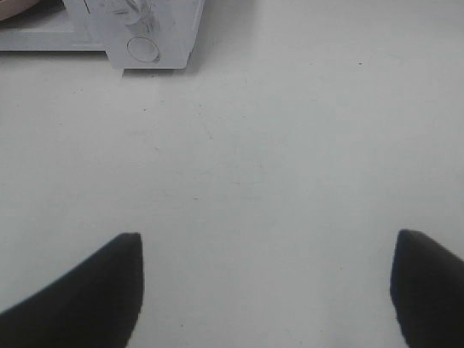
1. How wide is the round button at [142, 49] where the fingers would close on it, in m?
Maybe 0.036 m.
2. Work out how far the knob at [124, 2] is from the round button at [142, 49]. Report lengths in m.
They're about 0.074 m apart.
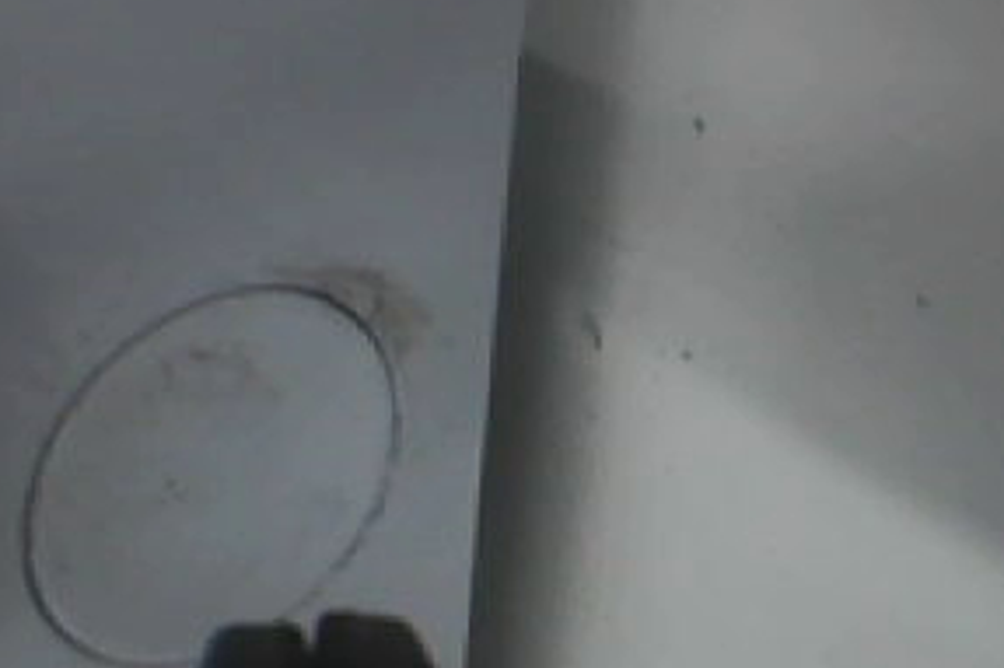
3. How wide is the round door button at [215, 477] where the fingers would close on it, in m?
Maybe 0.036 m.
